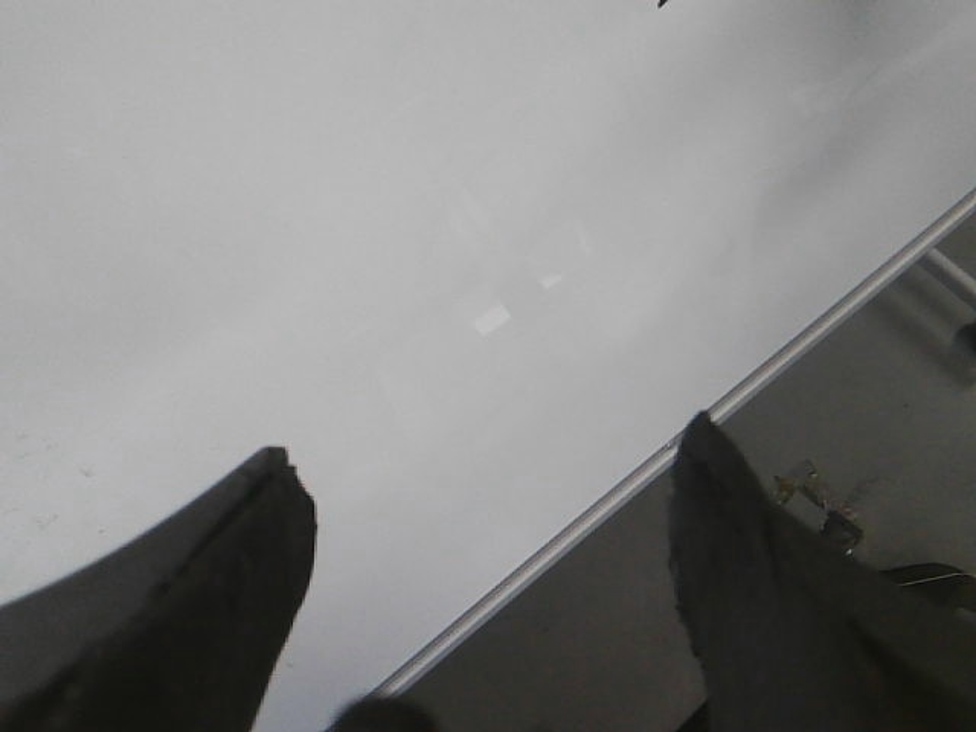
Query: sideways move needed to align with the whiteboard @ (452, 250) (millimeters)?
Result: Left 13 mm.
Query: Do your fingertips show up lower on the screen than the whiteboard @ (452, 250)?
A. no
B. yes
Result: B.
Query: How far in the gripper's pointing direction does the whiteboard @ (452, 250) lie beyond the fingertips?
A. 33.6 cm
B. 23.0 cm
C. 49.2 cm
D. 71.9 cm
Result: B.
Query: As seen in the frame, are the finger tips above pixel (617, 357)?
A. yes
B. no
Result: B.
